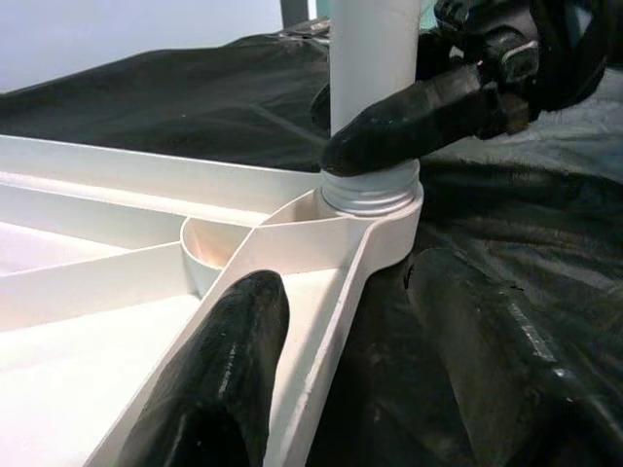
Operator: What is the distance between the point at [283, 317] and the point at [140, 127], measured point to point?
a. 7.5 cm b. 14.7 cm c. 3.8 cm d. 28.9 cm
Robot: d. 28.9 cm
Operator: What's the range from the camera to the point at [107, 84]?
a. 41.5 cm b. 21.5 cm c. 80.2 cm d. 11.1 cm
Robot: a. 41.5 cm
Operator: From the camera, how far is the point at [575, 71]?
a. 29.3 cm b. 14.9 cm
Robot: b. 14.9 cm
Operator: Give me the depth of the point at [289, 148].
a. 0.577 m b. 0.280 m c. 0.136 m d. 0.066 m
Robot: b. 0.280 m
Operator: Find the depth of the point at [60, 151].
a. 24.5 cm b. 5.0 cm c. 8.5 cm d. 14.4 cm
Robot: a. 24.5 cm
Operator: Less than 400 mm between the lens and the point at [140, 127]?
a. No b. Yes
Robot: b. Yes
